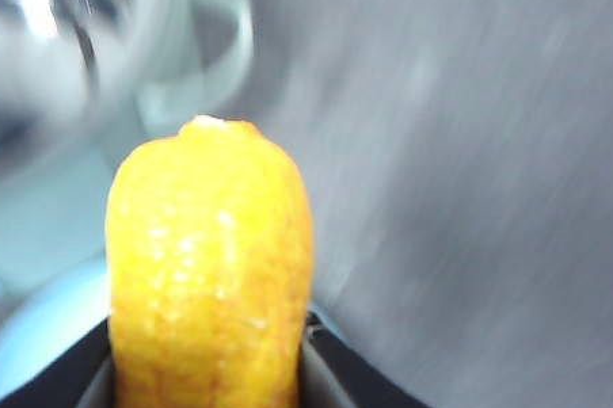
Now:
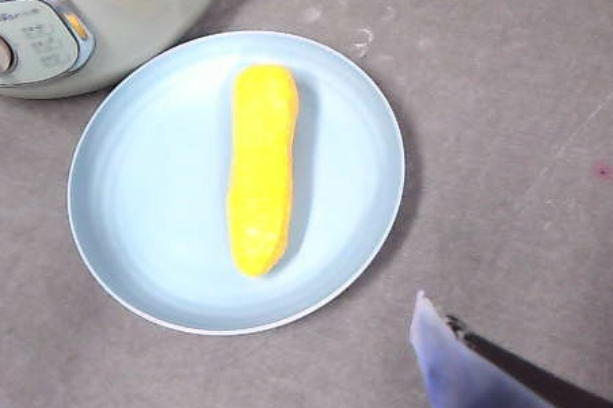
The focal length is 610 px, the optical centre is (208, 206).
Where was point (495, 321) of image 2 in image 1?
out of view
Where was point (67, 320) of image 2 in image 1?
out of view
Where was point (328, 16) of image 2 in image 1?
hidden
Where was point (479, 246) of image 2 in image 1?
out of view
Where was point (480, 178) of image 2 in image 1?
out of view
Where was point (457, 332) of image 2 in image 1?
on the gripper
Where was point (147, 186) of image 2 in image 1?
out of view
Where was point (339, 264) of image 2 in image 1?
out of view
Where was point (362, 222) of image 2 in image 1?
out of view
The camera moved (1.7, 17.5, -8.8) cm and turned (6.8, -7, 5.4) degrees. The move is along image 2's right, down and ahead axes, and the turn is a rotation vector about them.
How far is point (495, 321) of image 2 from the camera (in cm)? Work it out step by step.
Same point in image 1: out of view, so can't triangulate
Estimated depth ≈ 31.4 cm
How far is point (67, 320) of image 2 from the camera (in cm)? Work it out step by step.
Same point in image 1: out of view, so can't triangulate
Estimated depth ≈ 36.7 cm
